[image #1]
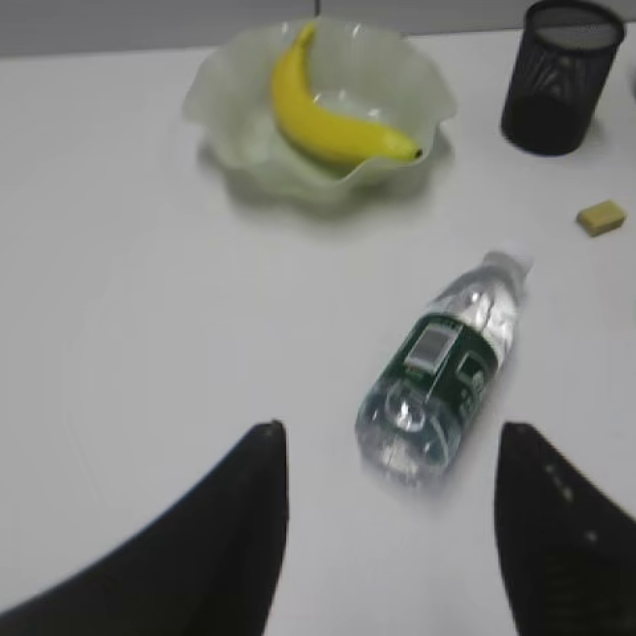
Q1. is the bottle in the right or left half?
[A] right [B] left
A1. [A] right

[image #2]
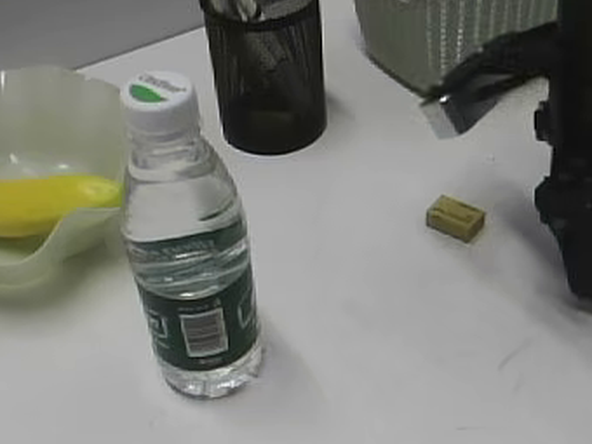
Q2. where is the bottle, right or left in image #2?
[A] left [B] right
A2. [A] left

